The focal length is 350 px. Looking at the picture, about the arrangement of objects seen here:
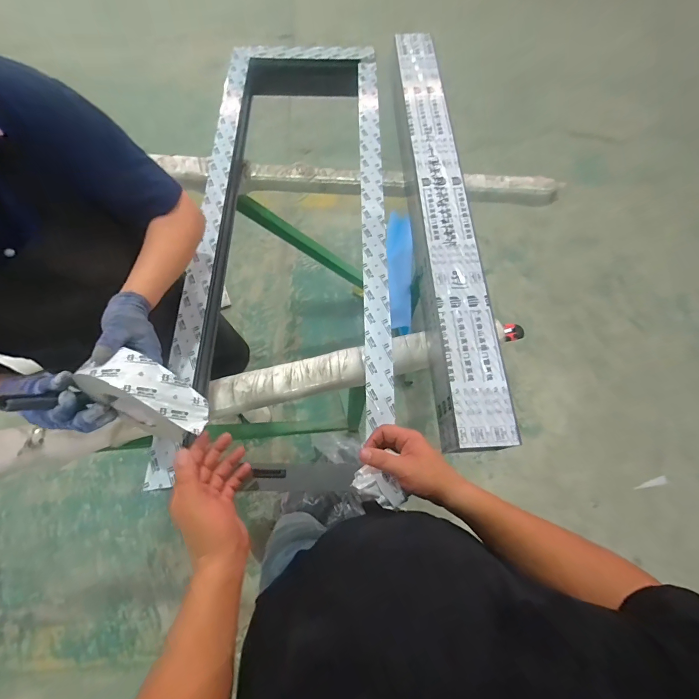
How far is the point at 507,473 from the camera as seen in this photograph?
139.4cm

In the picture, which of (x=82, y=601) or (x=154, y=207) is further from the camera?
(x=82, y=601)

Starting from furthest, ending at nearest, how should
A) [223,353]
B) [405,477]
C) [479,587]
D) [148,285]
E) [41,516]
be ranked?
[41,516], [223,353], [148,285], [405,477], [479,587]

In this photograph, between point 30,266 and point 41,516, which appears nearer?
point 30,266

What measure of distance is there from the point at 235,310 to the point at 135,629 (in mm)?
1249

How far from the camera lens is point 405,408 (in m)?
1.525

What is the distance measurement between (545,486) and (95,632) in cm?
170.5

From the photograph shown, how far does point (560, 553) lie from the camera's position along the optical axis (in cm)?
41.9

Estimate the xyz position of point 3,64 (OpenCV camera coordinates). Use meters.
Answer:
(-0.416, -0.343, 0.423)

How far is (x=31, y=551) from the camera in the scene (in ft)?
4.247

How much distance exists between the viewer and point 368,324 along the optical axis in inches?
25.80

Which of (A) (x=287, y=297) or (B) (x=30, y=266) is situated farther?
(A) (x=287, y=297)

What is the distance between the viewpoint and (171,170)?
3.060 ft

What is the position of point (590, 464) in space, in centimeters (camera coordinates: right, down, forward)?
(97.4, 46.6, 142.2)

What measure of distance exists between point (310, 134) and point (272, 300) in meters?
1.185

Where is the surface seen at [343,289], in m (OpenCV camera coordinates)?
(-0.032, -0.303, 1.780)

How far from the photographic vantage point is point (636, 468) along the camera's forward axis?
1.412 metres

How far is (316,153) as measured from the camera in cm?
220.6

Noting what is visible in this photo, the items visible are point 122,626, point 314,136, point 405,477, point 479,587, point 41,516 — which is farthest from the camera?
point 314,136

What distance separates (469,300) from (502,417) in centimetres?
23.0

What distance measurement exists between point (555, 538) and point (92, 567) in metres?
1.544

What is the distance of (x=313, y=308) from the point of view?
175.9 centimetres

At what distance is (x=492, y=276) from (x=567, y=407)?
2.283ft
